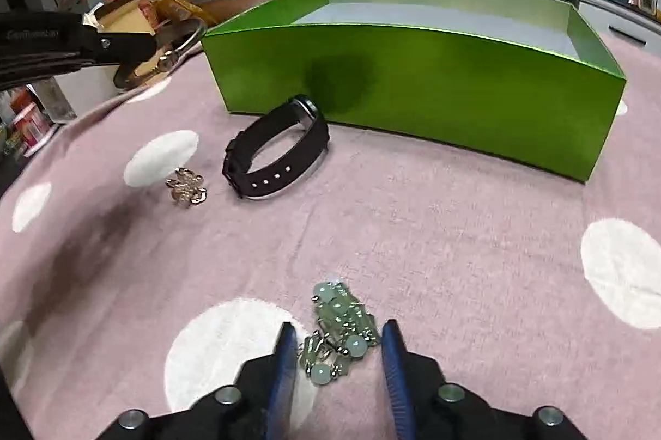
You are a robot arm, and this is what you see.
the black watch at [259, 183] breadth: 6.5 centimetres
